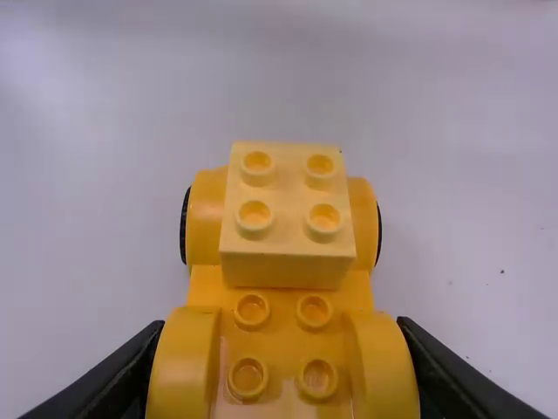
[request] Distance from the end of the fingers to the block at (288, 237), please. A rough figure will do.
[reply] 3 centimeters
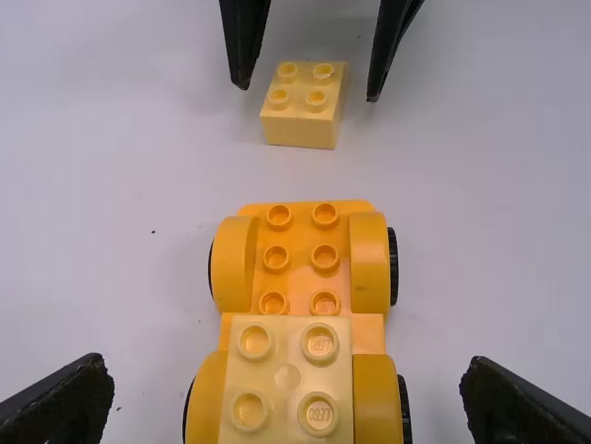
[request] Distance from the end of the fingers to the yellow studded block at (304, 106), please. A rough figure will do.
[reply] 11 centimeters
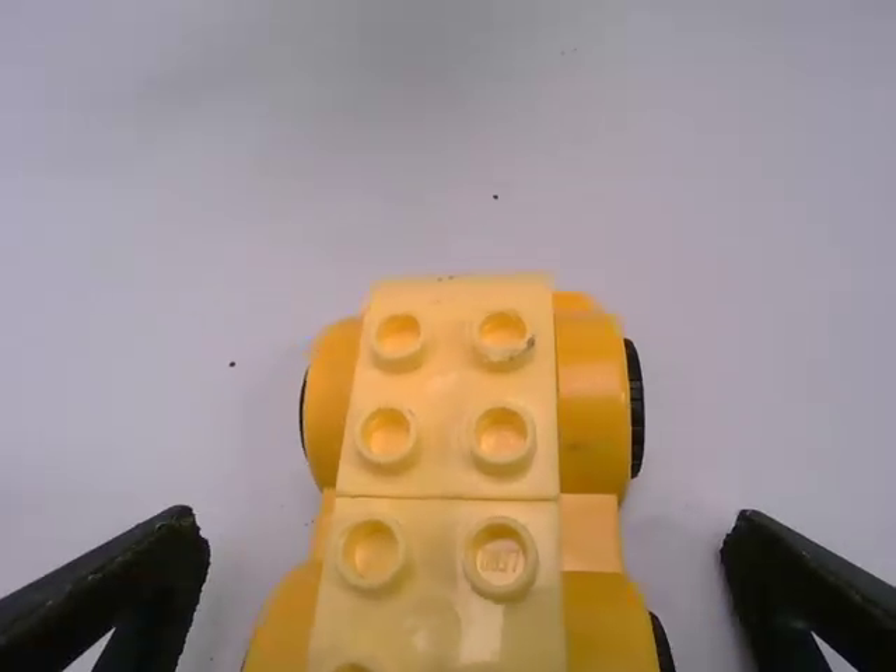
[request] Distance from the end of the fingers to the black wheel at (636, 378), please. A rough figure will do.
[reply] 4 centimeters
